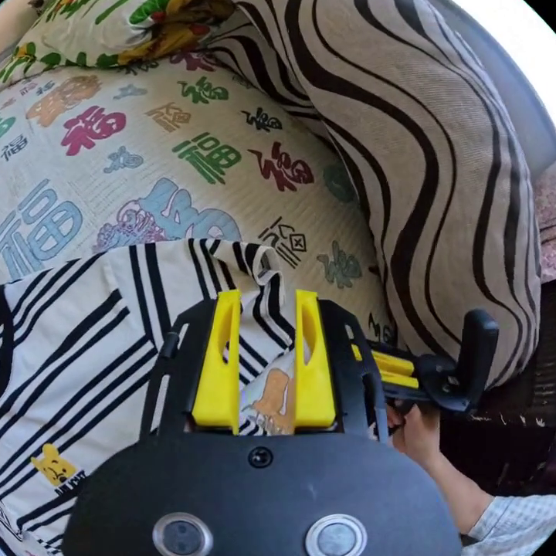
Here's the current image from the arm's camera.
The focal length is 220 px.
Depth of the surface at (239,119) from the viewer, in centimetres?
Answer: 43.4 centimetres
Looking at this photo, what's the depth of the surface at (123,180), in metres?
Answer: 0.289 metres
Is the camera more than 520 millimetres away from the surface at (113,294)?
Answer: No
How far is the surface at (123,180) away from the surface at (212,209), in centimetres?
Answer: 16.8 centimetres
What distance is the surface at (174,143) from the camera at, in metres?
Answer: 0.348 metres
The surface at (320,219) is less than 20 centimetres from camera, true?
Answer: No
